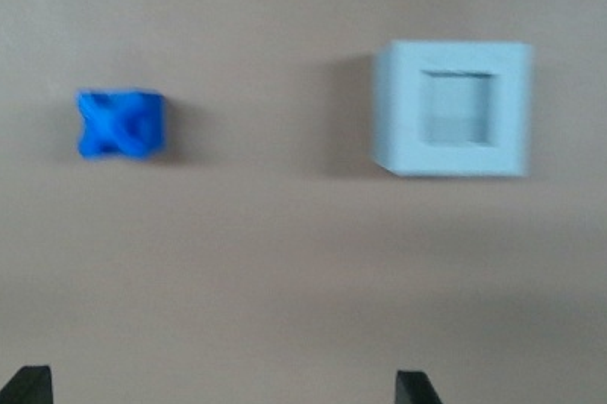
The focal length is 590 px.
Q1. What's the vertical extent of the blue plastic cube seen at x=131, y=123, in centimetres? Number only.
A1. 8.6

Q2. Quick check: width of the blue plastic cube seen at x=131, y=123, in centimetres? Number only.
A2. 4.5

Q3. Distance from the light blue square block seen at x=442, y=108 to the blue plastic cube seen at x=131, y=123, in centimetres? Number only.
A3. 21.7

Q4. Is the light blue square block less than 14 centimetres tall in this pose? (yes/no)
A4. yes

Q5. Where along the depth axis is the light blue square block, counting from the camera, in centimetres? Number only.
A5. 41.2

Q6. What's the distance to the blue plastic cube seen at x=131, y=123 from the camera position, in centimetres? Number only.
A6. 39.9

